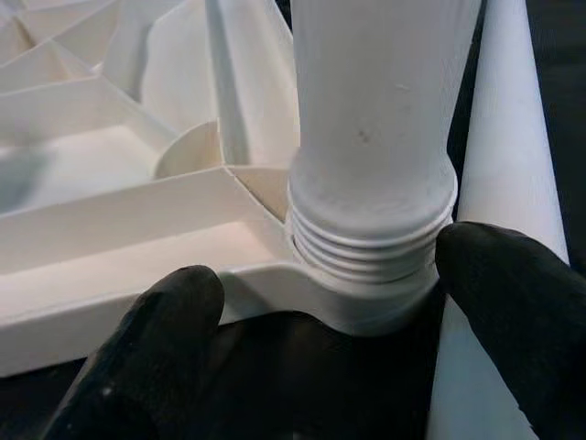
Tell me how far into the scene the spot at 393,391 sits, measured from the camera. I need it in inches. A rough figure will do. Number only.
4

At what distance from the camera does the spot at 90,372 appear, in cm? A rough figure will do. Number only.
6

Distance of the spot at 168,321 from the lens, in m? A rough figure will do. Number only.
0.07

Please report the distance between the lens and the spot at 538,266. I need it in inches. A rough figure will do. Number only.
3

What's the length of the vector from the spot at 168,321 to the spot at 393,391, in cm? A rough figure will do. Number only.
7

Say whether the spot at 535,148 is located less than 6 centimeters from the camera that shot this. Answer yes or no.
No.

